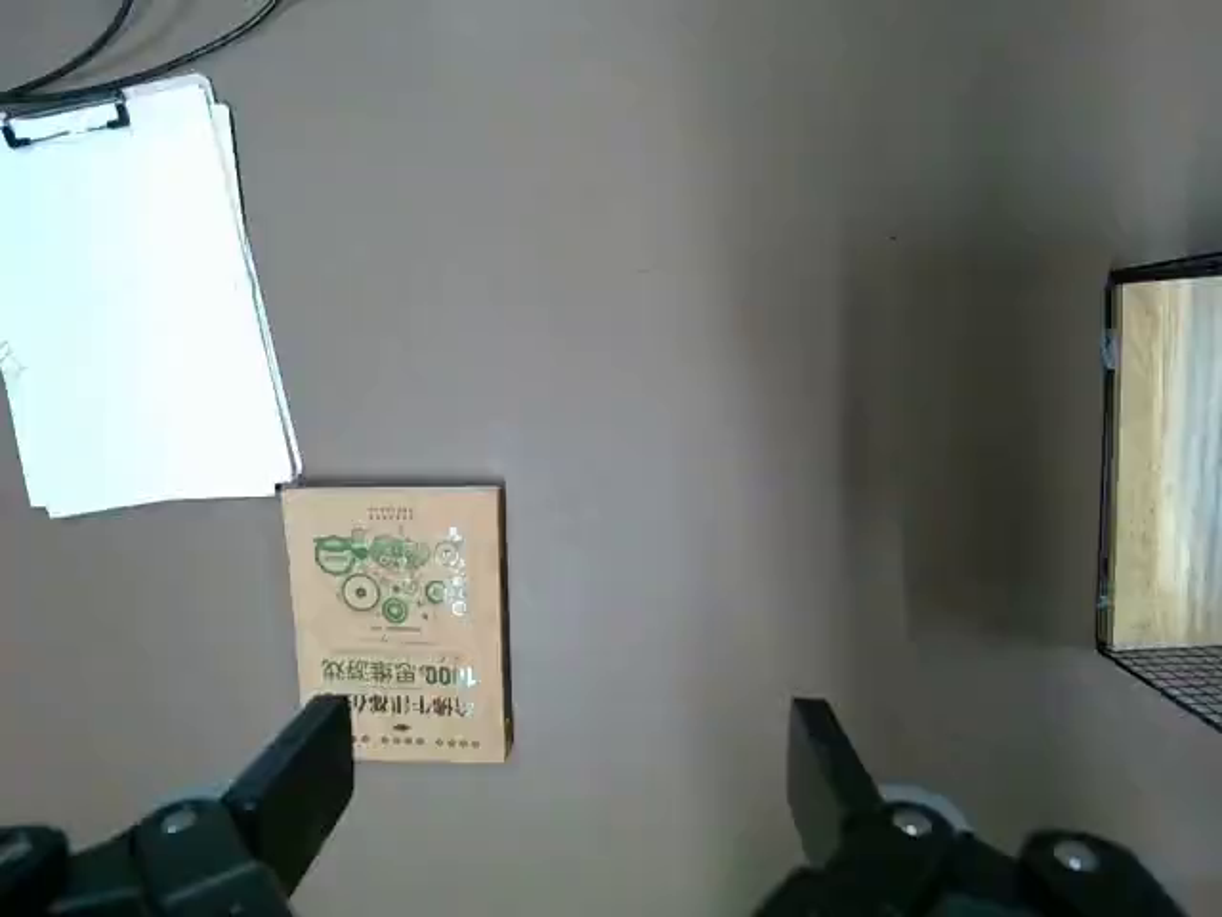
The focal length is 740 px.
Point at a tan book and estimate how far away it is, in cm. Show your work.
Location: (396, 568)
Edge pixels: (297, 628), (505, 621)
Size in pixels = √((505 - 297)² + (628 - 621)²) = 208 px
True size ≈ 17.4 cm
Depth = focal length · true size / size in pixels = 740 · 17.4 / 208 = 61.9 cm
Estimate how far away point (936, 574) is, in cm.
58.8
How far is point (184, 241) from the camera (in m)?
0.570
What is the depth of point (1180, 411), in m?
0.547
